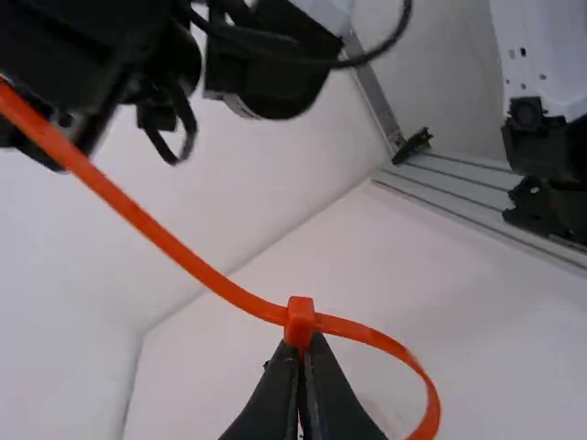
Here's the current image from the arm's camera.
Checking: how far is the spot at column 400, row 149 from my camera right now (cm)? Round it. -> Approximately 79 cm.
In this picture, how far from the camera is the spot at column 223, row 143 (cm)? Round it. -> I'd estimate 80 cm.
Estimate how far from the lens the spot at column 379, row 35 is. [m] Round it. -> I'd estimate 0.78 m.
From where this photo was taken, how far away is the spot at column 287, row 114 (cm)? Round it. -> About 22 cm.
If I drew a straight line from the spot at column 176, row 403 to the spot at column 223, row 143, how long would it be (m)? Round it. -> It's about 0.52 m.
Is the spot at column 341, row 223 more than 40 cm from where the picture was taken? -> yep
